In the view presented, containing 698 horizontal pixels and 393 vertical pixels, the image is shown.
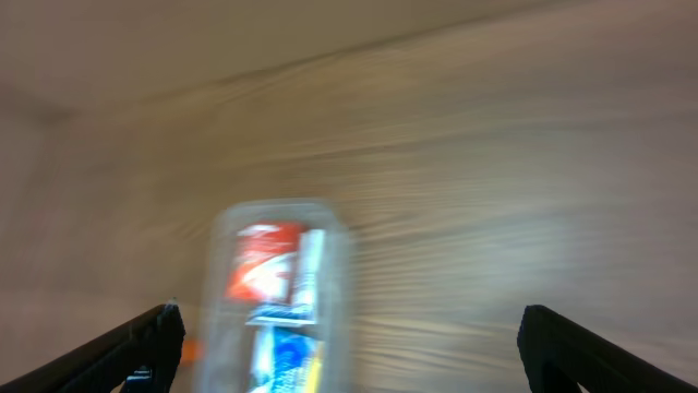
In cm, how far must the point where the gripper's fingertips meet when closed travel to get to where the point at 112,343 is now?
5.3

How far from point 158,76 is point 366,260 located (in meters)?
0.509

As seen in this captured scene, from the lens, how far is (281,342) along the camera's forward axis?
0.402m

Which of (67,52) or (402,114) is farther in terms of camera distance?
(67,52)

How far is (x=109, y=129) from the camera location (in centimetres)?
71.2

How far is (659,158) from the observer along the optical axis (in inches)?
13.77

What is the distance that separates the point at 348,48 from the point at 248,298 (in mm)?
381

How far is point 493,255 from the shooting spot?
1.253 ft

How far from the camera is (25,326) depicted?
636 mm

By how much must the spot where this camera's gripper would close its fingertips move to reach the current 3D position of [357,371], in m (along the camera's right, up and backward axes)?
(0.013, -0.166, -0.305)

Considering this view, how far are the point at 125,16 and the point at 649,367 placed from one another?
0.637m

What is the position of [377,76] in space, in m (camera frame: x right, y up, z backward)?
(0.046, 0.168, -0.505)

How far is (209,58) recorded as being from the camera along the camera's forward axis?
1.890 feet

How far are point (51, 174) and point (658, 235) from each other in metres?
1.013

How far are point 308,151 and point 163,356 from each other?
0.438 metres

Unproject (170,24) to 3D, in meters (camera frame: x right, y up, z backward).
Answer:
(-0.255, 0.248, -0.510)

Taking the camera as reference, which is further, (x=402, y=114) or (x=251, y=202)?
(x=251, y=202)

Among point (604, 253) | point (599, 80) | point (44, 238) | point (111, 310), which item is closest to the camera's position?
point (604, 253)

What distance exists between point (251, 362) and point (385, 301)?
0.637ft

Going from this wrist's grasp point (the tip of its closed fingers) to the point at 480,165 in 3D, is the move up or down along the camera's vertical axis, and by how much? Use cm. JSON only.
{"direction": "up", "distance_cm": 7.0}

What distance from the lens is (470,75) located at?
45.2 cm

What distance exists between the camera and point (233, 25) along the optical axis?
0.505 m

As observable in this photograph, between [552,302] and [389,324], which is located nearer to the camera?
[552,302]

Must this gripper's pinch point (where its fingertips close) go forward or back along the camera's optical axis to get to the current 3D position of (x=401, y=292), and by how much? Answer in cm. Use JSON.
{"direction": "forward", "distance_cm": 31.2}

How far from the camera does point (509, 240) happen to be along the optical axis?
380 millimetres

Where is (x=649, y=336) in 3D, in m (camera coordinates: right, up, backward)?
(0.272, -0.127, -0.314)

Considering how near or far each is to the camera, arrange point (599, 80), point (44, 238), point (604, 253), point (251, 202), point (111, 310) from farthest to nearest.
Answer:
1. point (44, 238)
2. point (111, 310)
3. point (251, 202)
4. point (599, 80)
5. point (604, 253)
